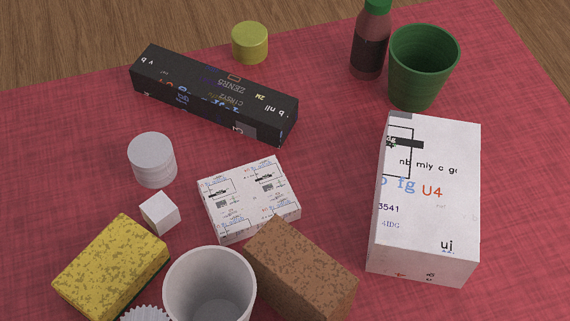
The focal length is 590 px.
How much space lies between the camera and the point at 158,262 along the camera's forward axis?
0.580 metres

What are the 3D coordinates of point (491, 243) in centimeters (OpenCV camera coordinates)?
(21.6, 8.7, 61.9)

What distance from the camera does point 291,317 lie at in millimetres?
550

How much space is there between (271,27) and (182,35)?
279 millimetres

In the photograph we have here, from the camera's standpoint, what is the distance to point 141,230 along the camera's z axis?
0.581 meters

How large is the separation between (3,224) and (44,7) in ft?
4.752

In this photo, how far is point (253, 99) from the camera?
0.670 meters

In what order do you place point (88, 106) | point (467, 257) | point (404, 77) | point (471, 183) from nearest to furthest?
point (467, 257) → point (471, 183) → point (404, 77) → point (88, 106)

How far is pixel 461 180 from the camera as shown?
583 mm

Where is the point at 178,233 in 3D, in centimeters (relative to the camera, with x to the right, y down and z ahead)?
(-11.2, 7.6, 61.9)

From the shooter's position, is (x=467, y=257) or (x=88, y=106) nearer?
(x=467, y=257)

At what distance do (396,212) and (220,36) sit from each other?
1.365m

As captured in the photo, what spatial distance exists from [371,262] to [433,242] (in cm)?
6.6

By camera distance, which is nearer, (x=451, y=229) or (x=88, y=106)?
(x=451, y=229)

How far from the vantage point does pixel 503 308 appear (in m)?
0.580

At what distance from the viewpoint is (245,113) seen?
0.659m

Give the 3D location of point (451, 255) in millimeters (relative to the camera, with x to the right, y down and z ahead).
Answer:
(152, 87, 538)

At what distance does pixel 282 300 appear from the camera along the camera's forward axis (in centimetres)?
53.7

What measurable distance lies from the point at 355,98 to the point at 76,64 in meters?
1.259

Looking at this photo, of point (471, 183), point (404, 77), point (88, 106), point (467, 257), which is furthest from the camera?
point (88, 106)

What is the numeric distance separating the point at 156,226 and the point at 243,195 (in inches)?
3.70

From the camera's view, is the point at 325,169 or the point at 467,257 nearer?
the point at 467,257

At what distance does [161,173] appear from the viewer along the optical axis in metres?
0.628
